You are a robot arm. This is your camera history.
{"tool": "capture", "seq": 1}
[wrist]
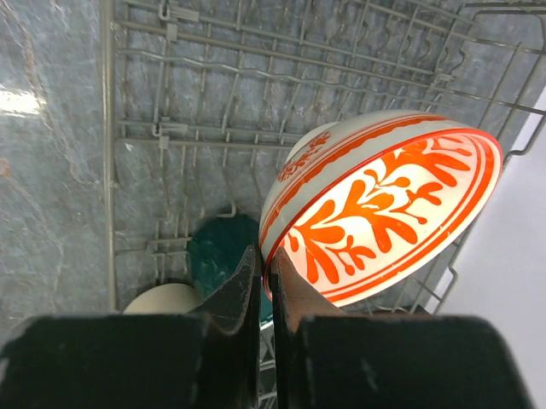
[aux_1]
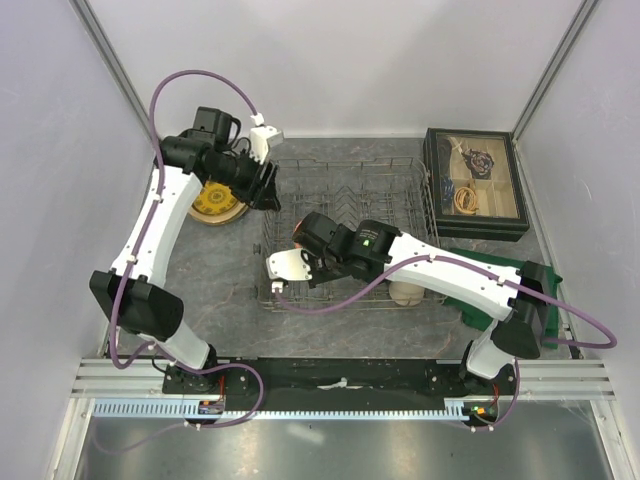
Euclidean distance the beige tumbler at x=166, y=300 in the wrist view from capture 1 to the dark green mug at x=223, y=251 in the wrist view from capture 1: 0.081 meters
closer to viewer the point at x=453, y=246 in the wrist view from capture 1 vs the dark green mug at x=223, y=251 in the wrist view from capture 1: the dark green mug at x=223, y=251 in the wrist view from capture 1
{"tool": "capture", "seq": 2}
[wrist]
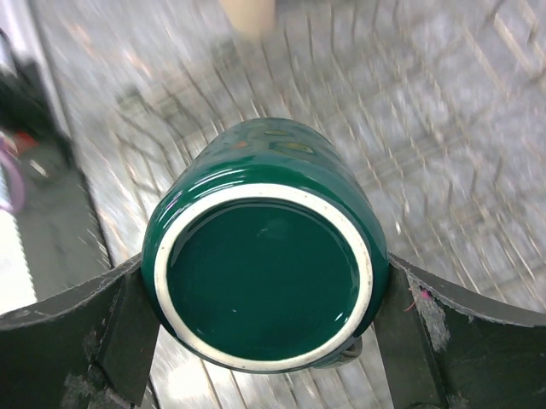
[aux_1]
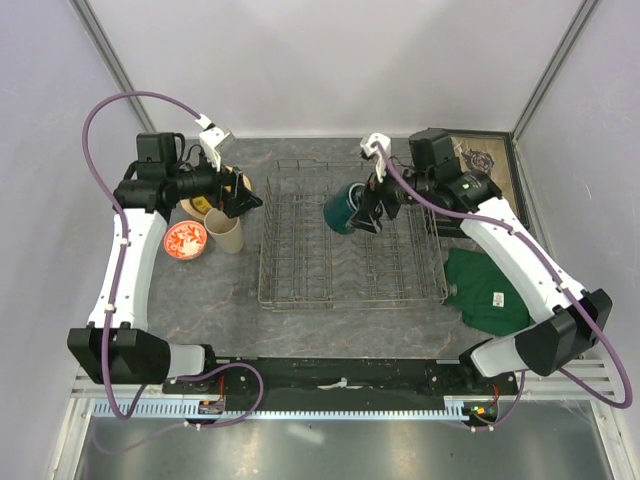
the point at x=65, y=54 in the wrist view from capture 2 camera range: 0.509 meters
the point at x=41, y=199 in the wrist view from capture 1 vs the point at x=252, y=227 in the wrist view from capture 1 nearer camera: the point at x=41, y=199 in the wrist view from capture 1
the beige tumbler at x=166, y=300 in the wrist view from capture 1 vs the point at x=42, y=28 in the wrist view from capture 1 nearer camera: the point at x=42, y=28 in the wrist view from capture 1
